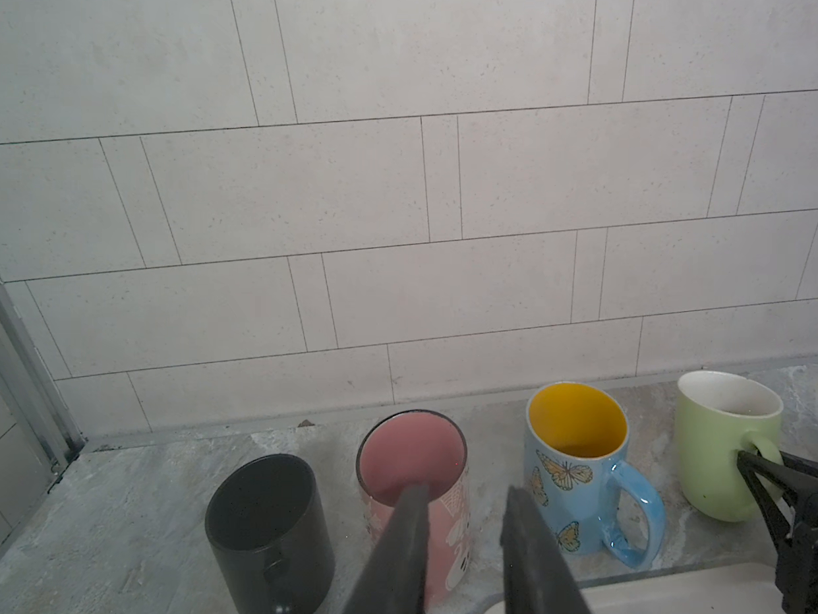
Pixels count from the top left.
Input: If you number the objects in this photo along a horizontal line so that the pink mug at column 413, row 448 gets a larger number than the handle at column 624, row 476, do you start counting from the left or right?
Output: right
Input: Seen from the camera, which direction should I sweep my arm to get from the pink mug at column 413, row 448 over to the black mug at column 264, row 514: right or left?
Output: left
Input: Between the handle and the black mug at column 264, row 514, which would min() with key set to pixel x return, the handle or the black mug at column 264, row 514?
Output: the black mug
